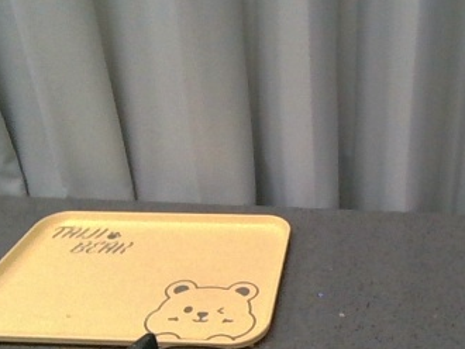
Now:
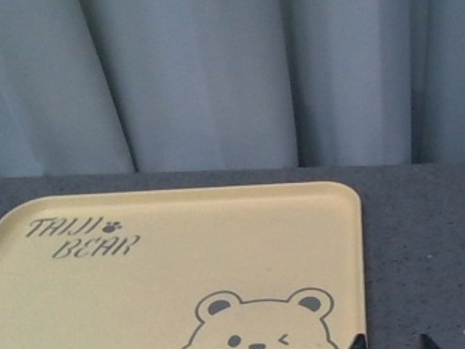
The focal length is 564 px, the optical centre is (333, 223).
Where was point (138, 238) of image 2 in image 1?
[132, 244]
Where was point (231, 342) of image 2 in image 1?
[186, 310]
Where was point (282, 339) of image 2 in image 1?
[220, 310]
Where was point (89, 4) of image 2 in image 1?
[116, 81]
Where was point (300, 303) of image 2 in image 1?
[236, 290]
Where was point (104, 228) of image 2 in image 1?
[108, 236]
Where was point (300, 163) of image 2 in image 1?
[257, 202]
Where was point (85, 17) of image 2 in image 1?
[112, 89]
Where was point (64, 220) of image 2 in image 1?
[80, 228]
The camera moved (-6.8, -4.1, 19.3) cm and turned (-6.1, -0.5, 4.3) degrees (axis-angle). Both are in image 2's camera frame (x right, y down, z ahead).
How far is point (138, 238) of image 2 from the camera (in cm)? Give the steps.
In image 1: (132, 244)
Lens distortion: small
Without the rotation = (132, 244) rotated by (6.1, 0.5, -4.3) degrees = (137, 199)
Parallax in y = 199 − 238 = -39 px
Pixels from centre = 199 − 223 = -24 px
Depth = (focal length × move down − pixels from centre × move ahead) ÷ parallax = (564 × (-4.1) − (-24) × 19.3) ÷ (-39) = (-2312.4 − (-463.2)) ÷ (-39) = -1849.2 ÷ (-39) = 47.4 cm
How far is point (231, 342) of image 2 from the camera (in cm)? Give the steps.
In image 1: (186, 310)
Lens distortion: small
Without the rotation = (186, 310) rotated by (6.1, 0.5, -4.3) degrees = (198, 260)
Parallax in y = 260 − 342 = -82 px
Pixels from centre = 260 − 223 = 37 px
Depth = (focal length × move down − pixels from centre × move ahead) ÷ parallax = (564 × (-4.1) − 37 × 19.3) ÷ (-82) = (-2312.4 − 714.1) ÷ (-82) = -3026.5 ÷ (-82) = 36.9 cm
